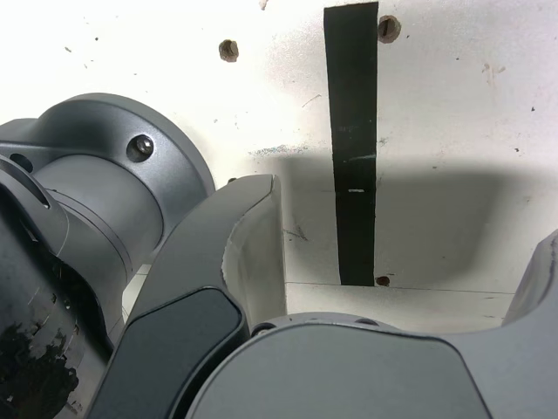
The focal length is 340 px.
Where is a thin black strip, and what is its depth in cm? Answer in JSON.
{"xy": [354, 139], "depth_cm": 15.6}
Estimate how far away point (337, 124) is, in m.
0.153
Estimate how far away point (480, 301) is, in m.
0.198
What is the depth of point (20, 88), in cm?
17.3
